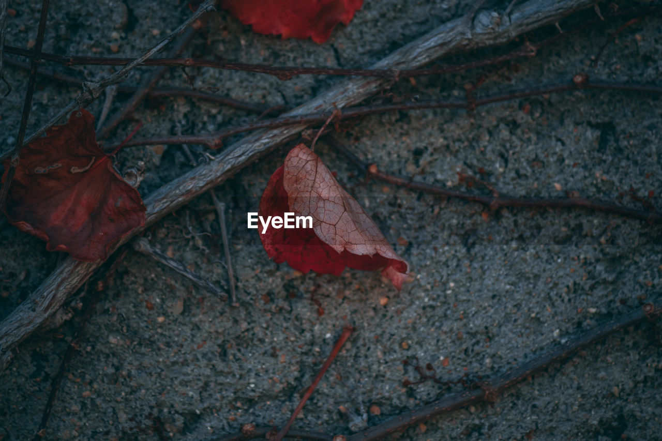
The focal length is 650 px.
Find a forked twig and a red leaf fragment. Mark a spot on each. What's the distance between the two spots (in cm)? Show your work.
Forked twig: pixel (144, 88), depth ≈ 22.9 cm
Red leaf fragment: pixel (329, 223), depth ≈ 20.8 cm
Gap in the image plane ≈ 8.0 cm
Depth gap = 22.9 - 20.8 = 2.1 cm
Total distance = √(gap in the image plane² + depth gap²) = √(8.0² + 2.1²) = 8.3 cm
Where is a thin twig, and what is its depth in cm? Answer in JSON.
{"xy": [222, 232], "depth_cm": 22.9}
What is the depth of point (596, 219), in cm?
23.7
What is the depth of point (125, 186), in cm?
20.9
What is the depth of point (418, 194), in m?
0.237
